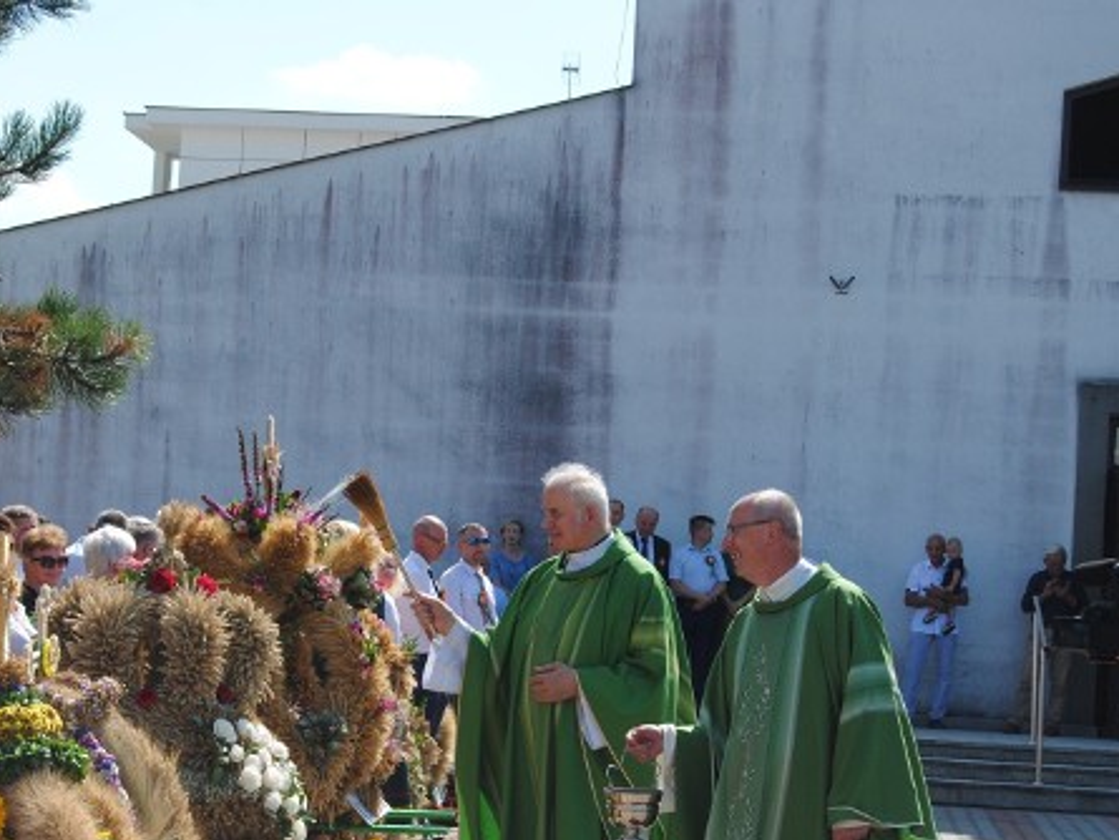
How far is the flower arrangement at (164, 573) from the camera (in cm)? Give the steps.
Edges: (121, 579), (214, 579)
Actual size ≈ 37.0 cm
Apparent size = 214 − 121 = 93 px
Focal length ≈ 2530 px
Distance from the camera = focal length × actual size ÷ apparent size = 2530 × 37.0 ÷ 93 = 1006.6 cm
